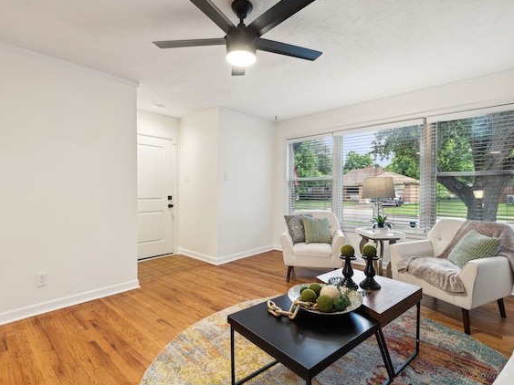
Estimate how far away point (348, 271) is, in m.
2.04
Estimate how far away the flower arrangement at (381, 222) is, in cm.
365.0
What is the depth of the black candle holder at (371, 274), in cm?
205.5
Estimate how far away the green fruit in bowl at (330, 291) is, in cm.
161.8
